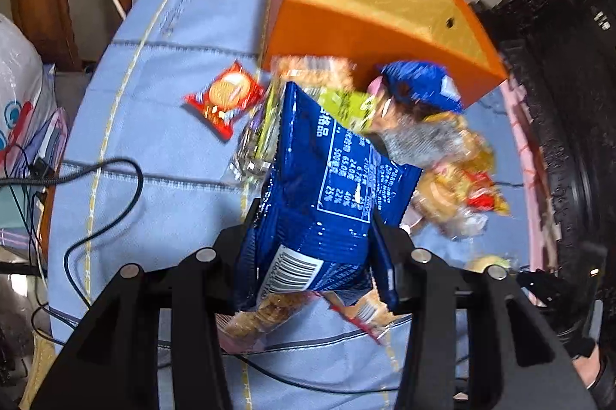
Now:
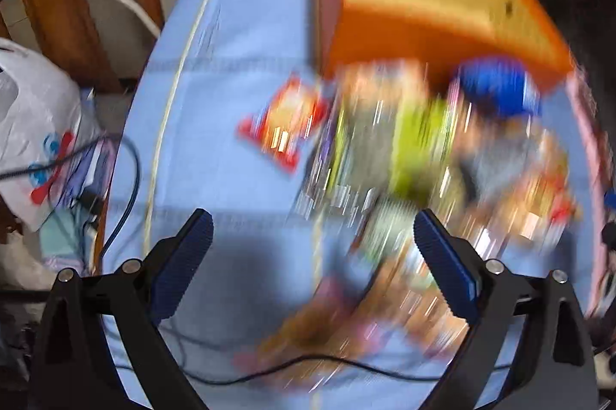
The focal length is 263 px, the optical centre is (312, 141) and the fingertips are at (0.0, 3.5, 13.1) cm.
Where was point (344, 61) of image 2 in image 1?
[282, 52]
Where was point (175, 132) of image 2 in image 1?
[129, 101]
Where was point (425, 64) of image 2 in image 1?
[354, 61]
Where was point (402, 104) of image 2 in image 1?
[325, 90]
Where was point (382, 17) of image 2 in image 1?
[319, 15]
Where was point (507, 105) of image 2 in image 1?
[423, 97]
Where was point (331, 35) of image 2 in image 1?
[272, 28]
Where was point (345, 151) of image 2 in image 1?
[272, 126]
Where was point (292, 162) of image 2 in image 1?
[228, 133]
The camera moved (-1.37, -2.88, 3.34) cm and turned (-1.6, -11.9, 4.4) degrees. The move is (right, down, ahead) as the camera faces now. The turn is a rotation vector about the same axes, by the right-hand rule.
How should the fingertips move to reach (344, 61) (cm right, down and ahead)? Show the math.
In image 1: (282, 52)
Lens distortion: too large to triangulate
Depth by eye ~ 24.2 cm
Right of the camera ~ 3.0 cm
Down from the camera ~ -7.7 cm
Offset = (right, down, depth) - fingertips = (3.0, -7.7, 24.2) - (0.0, 3.5, 13.1) = (3.0, -11.2, 11.1) cm
Is that point where the fingertips would close? no
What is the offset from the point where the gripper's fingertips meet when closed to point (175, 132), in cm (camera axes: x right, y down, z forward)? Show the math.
In image 1: (129, 101)
Lens distortion: too large to triangulate
Depth by eye ~ 23.9 cm
Right of the camera ~ -13.8 cm
Down from the camera ~ -0.9 cm
Offset = (right, down, depth) - fingertips = (-13.8, -0.9, 23.9) - (0.0, 3.5, 13.1) = (-13.8, -4.4, 10.8) cm
Is that point where the fingertips would close? no
